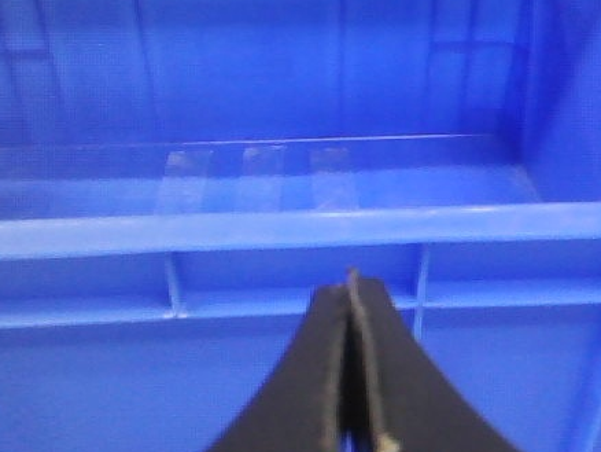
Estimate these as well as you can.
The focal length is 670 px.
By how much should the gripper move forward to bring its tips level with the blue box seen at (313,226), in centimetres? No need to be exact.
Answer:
roughly 6 cm
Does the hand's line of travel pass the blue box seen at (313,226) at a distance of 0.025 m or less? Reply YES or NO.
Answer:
YES
